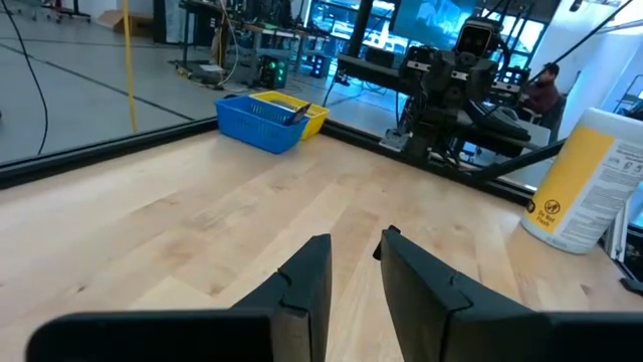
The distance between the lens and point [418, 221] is 48.6cm.
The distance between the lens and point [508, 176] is 77.2cm.
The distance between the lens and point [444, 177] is 69.2cm.
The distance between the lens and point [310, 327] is 6.0cm.
